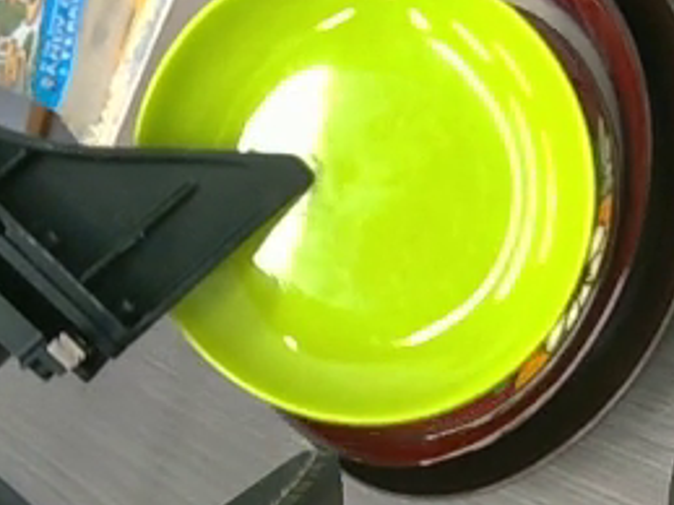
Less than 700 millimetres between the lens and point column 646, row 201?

yep

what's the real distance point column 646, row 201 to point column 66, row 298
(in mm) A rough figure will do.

176

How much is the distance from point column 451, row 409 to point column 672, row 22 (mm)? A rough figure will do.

145

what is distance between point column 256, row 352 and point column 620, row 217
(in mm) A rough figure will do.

130

